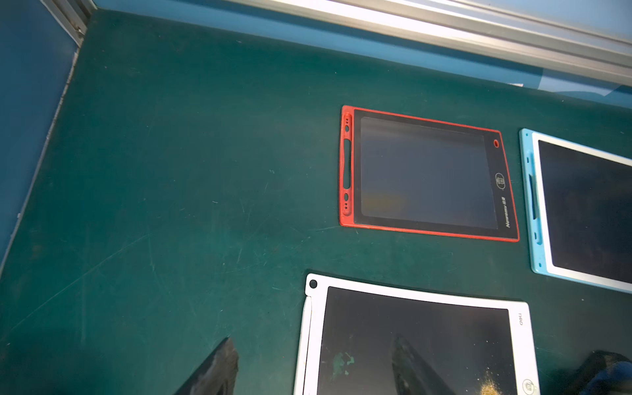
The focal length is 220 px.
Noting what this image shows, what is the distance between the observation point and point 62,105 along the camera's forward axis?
0.228m

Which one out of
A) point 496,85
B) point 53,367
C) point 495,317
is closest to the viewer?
point 53,367

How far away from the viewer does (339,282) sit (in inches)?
8.81

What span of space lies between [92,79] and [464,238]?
44.7 cm

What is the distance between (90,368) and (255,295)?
0.461ft

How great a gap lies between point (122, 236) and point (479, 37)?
0.429 m

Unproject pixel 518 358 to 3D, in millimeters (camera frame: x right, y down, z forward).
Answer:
(219, 143, 232)

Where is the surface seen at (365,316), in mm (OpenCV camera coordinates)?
(53, 96, 219)

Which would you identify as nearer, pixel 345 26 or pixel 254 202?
pixel 254 202

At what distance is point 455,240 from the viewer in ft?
0.837

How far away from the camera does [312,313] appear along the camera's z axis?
0.698 ft

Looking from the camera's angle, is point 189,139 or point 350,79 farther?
point 350,79

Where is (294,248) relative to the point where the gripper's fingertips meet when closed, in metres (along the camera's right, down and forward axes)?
(-0.019, -0.016, 0.131)

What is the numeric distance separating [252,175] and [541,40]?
0.364m

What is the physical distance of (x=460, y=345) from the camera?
22.6cm

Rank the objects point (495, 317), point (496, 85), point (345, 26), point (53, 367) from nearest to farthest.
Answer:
point (53, 367)
point (495, 317)
point (345, 26)
point (496, 85)

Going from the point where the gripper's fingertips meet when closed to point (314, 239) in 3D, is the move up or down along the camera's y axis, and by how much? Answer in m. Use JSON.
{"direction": "up", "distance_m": 0.024}

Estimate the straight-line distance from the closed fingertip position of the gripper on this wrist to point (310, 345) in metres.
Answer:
0.128

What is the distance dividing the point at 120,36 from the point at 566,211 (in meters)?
0.585

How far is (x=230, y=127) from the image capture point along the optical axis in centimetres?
24.8

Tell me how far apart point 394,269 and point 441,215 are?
86 millimetres

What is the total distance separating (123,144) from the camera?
0.747 ft

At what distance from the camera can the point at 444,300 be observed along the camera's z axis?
23.5 cm

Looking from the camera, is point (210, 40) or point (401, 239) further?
point (210, 40)

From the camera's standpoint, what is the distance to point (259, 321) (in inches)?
8.12

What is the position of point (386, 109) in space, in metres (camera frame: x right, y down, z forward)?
(0.096, -0.125, 0.285)

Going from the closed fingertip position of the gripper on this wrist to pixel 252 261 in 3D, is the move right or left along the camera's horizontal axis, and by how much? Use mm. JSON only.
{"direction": "left", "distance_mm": 59}
